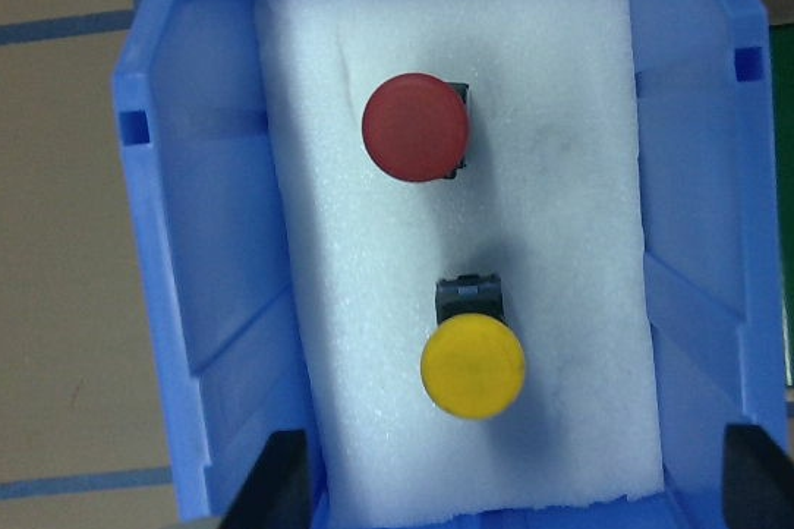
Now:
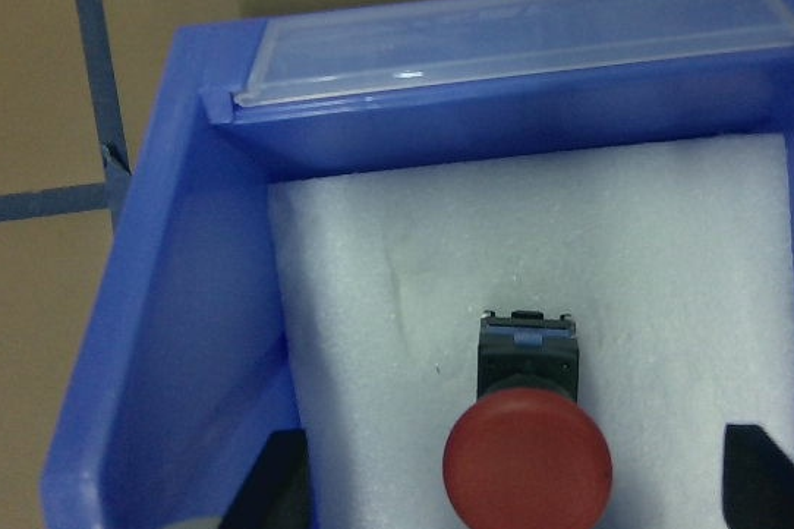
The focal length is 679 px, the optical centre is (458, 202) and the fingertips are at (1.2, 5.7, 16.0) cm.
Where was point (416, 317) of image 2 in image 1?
[361, 94]
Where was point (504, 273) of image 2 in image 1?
[423, 61]
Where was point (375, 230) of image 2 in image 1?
[331, 29]
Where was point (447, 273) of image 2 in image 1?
[383, 61]
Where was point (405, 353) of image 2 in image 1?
[353, 122]
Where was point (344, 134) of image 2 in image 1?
out of view
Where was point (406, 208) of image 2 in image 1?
[353, 13]
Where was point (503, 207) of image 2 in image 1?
[423, 12]
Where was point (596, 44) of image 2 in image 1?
out of view
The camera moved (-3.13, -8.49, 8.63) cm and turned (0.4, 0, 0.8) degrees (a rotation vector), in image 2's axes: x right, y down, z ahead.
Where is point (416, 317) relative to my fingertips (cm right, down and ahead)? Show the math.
In image 1: (361, 94)
Lens distortion: small
With the camera's turn undone = (361, 94) rotated by (-0.4, 0, -0.8) degrees = (360, 100)
Disparity in y = 100 - 317 = -217 px
Pixels from centre = 100 - 202 = -102 px
Depth = (focal length × move down - pixels from centre × move ahead) / disparity = (679 × (-8.49) - (-102) × 8.63) / (-217) = (-5764.71 - (-880.26)) / (-217) = -4884.45 / (-217) = 22.5 cm
Right of the camera = (x - centre x) × depth / focal length = (416 - 458) × 22.5 / 679 = -1.4 cm
Down from the camera = (y - centre y) × depth / focal length = (317 - 202) × 22.5 / 679 = 3.8 cm
Offset = (right, down, depth) - fingertips = (-1.4, 3.8, 22.5) - (1.2, 5.7, 16.0) = (-2.6, -1.9, 6.5) cm
Is that point where the fingertips would close? no
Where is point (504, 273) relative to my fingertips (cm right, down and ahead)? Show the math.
In image 1: (423, 61)
Lens distortion: small
With the camera's turn undone = (423, 61) rotated by (-0.4, 0, -0.8) degrees = (421, 66)
Disparity in y = 66 - 273 = -207 px
Pixels from centre = 66 - 202 = -136 px
Depth = (focal length × move down - pixels from centre × move ahead) / disparity = (679 × (-8.49) - (-136) × 8.63) / (-207) = (-5764.71 - (-1173.68)) / (-207) = -4591.03 / (-207) = 22.2 cm
Right of the camera = (x - centre x) × depth / focal length = (504 - 458) × 22.2 / 679 = 1.5 cm
Down from the camera = (y - centre y) × depth / focal length = (273 - 202) × 22.2 / 679 = 2.3 cm
Offset = (right, down, depth) - fingertips = (1.5, 2.3, 22.2) - (1.2, 5.7, 16.0) = (0.3, -3.4, 6.2) cm
Is that point where the fingertips would close? no
